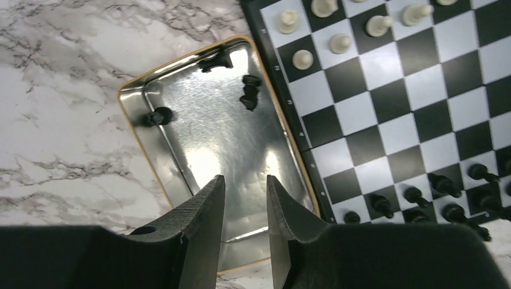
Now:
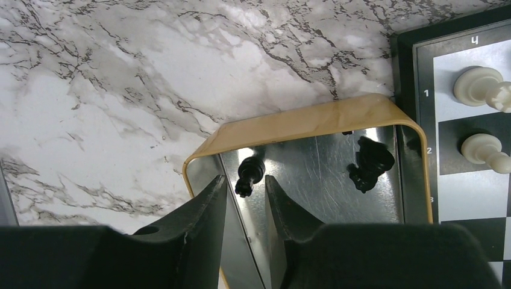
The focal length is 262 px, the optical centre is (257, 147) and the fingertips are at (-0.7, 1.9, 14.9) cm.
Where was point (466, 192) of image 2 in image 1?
[307, 91]
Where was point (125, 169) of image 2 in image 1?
[76, 136]
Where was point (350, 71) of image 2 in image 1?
[223, 30]
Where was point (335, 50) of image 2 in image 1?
[211, 18]
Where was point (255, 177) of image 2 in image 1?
[172, 114]
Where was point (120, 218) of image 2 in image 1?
[75, 185]
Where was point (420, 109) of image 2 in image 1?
[265, 43]
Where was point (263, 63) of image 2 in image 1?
[168, 33]
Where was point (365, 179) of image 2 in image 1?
[248, 98]
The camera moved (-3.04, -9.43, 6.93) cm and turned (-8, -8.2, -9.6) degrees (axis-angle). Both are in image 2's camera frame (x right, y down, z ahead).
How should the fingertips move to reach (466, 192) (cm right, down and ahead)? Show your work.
In image 1: (307, 91)
Lens distortion: small
With the camera's turn undone = (307, 91) rotated by (8, 8.2, 9.6) degrees = (363, 61)
Disparity in y = 61 - 192 = -131 px
Pixels from centre = 61 - 147 = -86 px
Depth = (focal length · move down - pixels from centre · move ahead) / disparity = (262 · (-9.43) - (-86) · 6.93) / (-131) = (-2470.66 - (-595.98)) / (-131) = -1874.68 / (-131) = 14.3 cm
Right of the camera = (x - centre x) · depth / focal length = (466 - 257) · 14.3 / 262 = 11.4 cm
Down from the camera = (y - centre y) · depth / focal length = (192 - 147) · 14.3 / 262 = 2.5 cm
Offset = (right, down, depth) - fingertips = (11.4, 2.5, 14.3) - (-0.7, 1.9, 14.9) = (12.1, 0.6, -0.6) cm
Would the fingertips close on that exact spot? no
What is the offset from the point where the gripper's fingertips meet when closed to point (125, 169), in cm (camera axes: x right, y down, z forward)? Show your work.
In image 1: (76, 136)
Lens distortion: small
With the camera's turn undone = (76, 136) rotated by (8, 8.2, 9.6) degrees = (130, 76)
Disparity in y = 76 - 169 = -93 px
Pixels from centre = 76 - 147 = -71 px
Depth = (focal length · move down - pixels from centre · move ahead) / disparity = (262 · (-9.43) - (-71) · 6.93) / (-93) = (-2470.66 - (-492.03)) / (-93) = -1978.63 / (-93) = 21.3 cm
Right of the camera = (x - centre x) · depth / focal length = (125 - 257) · 21.3 / 262 = -10.7 cm
Down from the camera = (y - centre y) · depth / focal length = (169 - 147) · 21.3 / 262 = 1.8 cm
Offset = (right, down, depth) - fingertips = (-10.7, 1.8, 21.3) - (-0.7, 1.9, 14.9) = (-10.0, -0.1, 6.4) cm
Would the fingertips close on that exact spot? no
